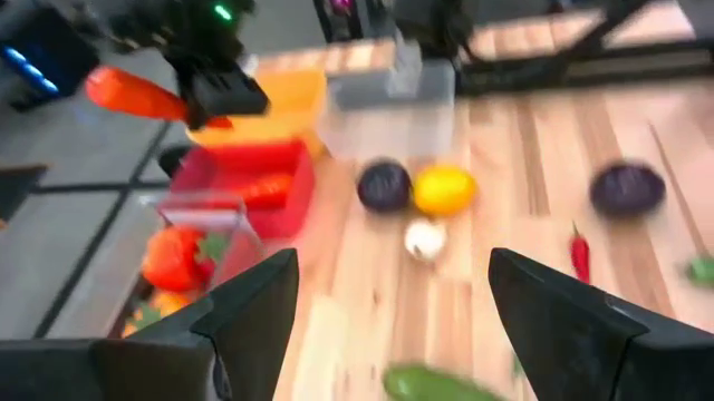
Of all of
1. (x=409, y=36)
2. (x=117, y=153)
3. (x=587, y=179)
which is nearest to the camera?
(x=587, y=179)

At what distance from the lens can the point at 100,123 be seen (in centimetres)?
251.1

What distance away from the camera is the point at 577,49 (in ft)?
1.581

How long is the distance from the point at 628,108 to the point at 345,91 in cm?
39.6

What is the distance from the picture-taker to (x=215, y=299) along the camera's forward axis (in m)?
0.073

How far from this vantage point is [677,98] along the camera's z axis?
45.9 cm

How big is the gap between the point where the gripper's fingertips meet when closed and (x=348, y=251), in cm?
33.6

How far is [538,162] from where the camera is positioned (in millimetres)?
452

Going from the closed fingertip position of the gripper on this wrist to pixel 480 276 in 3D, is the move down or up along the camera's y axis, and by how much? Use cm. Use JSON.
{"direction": "down", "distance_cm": 5.8}

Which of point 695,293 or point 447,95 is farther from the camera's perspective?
point 447,95

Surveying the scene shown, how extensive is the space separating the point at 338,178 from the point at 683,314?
0.399 meters

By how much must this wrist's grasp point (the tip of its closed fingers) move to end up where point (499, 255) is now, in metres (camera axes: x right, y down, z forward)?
(0.029, -0.004, -0.007)

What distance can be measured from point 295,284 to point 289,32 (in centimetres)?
280.1

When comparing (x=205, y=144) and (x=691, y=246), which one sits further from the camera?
(x=205, y=144)

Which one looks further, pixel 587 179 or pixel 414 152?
pixel 414 152

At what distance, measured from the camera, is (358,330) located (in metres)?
0.383

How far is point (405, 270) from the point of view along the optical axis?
41.0 cm

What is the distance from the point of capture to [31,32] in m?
2.653

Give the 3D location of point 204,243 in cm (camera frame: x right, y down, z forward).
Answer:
(-17.7, 4.5, 41.1)

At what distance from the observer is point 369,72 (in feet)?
1.889

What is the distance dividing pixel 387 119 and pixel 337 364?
0.360 meters

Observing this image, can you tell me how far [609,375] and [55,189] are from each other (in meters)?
2.813

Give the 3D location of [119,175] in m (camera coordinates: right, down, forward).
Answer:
(-1.397, -0.168, 2.081)

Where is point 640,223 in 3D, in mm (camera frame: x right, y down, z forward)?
(297, 20, 378)

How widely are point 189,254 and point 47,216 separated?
2235 mm

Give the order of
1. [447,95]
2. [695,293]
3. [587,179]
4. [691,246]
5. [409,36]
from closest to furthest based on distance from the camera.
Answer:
[695,293]
[691,246]
[587,179]
[409,36]
[447,95]

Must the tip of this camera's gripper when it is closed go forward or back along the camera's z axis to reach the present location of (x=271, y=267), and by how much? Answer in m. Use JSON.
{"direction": "back", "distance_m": 0.019}
